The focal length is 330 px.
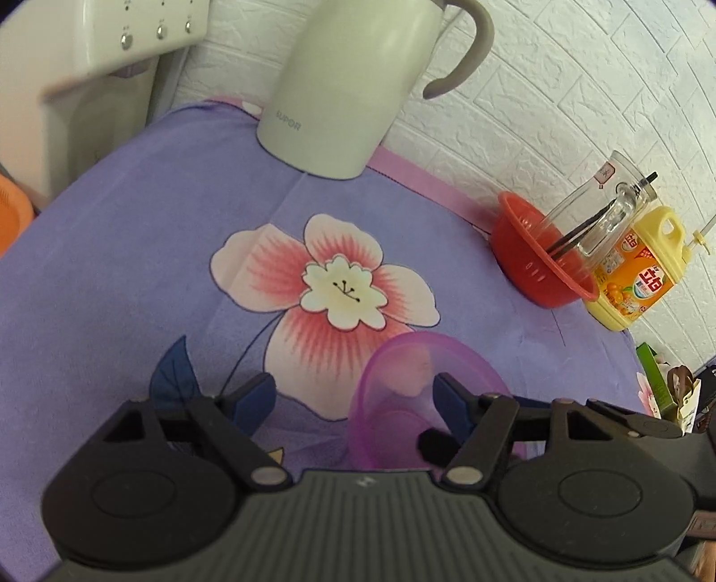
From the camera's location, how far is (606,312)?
472 mm

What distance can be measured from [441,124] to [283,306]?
34.5 centimetres

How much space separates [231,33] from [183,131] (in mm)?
186

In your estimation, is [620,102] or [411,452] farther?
[620,102]

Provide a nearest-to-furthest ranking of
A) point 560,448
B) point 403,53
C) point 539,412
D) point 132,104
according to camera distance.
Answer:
point 560,448 → point 539,412 → point 403,53 → point 132,104

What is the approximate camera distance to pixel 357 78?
0.806ft

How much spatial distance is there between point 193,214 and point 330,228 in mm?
109

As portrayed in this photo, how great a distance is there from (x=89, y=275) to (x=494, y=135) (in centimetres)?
47.2

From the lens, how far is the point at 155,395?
125 millimetres

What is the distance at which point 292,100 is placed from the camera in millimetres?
266

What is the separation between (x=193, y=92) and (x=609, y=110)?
1.976 ft

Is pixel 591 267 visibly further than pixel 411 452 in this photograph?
Yes

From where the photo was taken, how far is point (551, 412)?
3.40 inches

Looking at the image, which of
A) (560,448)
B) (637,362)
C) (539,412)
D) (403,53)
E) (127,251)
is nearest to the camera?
(560,448)

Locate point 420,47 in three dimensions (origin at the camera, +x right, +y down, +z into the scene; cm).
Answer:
(4.7, -22.6, 23.8)

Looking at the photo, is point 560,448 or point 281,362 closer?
point 560,448

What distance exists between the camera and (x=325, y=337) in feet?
0.642

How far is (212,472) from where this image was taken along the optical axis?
0.185 feet

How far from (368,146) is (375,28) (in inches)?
5.04

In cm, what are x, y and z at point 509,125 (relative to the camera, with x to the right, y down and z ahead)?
(19.3, -23.7, 38.6)

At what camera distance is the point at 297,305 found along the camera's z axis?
20.0 centimetres

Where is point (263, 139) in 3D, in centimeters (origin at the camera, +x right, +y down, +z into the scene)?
(-10.8, -16.1, 30.0)

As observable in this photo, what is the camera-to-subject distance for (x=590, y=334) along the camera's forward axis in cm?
42.8
